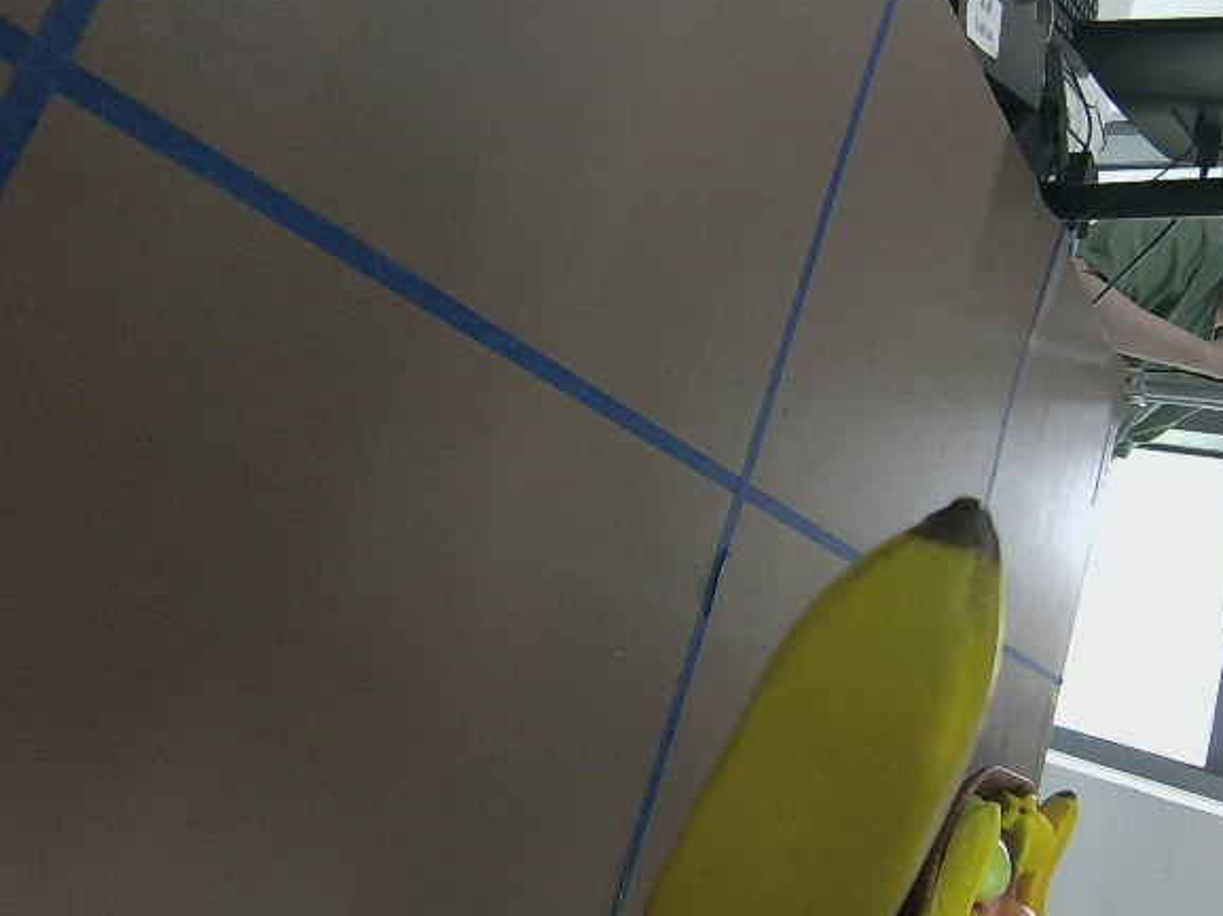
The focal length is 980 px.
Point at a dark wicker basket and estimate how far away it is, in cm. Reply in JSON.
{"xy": [984, 783], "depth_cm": 86.1}
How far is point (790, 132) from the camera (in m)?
0.563
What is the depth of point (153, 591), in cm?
30.4
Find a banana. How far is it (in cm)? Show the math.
Location: (815, 819)
Endpoints: (761, 682), (959, 781)
Size in the image = sqrt((959 - 761)^2 + (781 - 682)^2) = 221 px
Actual size: about 3.5 cm
Distance from the camera = focal length * actual size / size in the image = 980 * 3.5 / 221 = 15.5 cm
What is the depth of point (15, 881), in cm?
28.2
